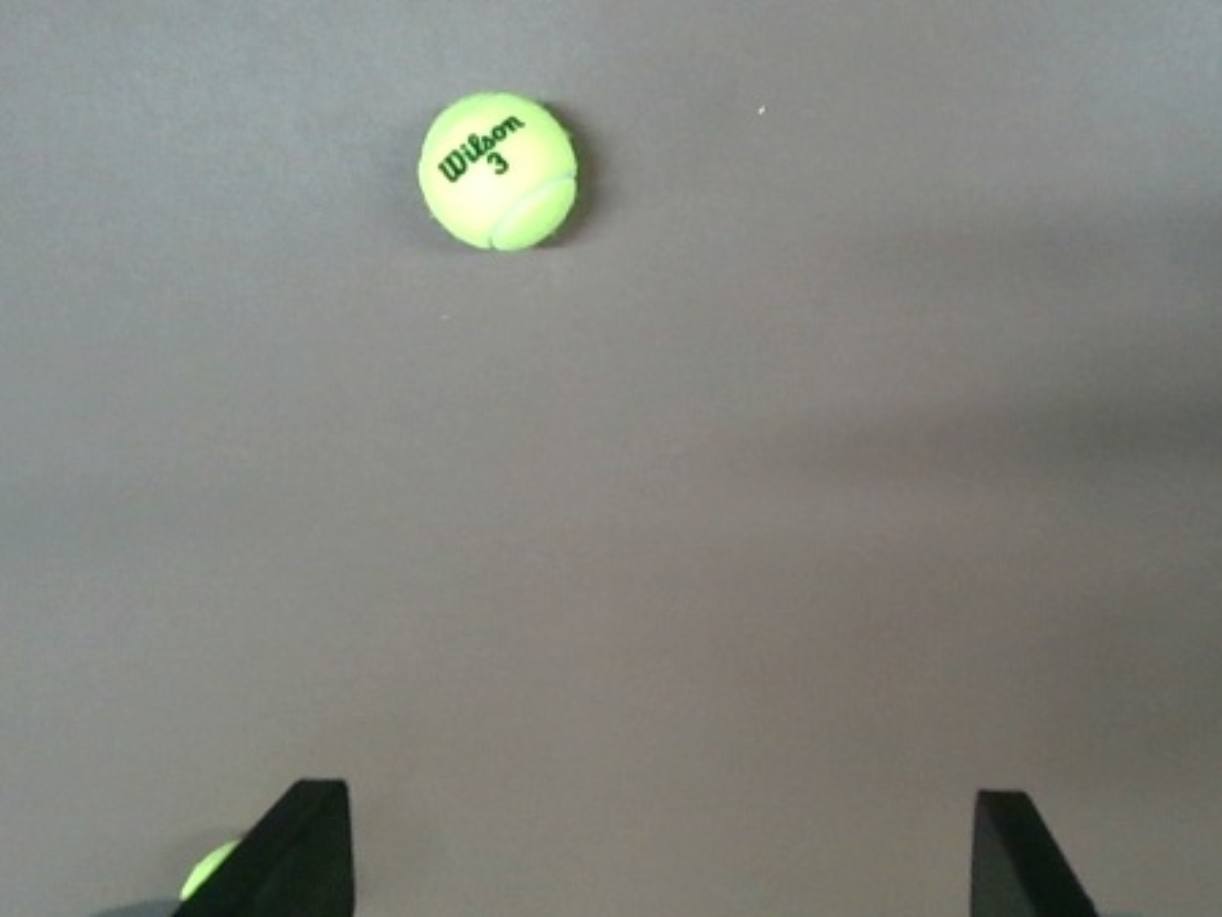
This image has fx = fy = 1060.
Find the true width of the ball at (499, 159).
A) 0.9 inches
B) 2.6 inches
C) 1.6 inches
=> B
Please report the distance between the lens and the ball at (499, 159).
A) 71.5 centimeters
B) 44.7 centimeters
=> B
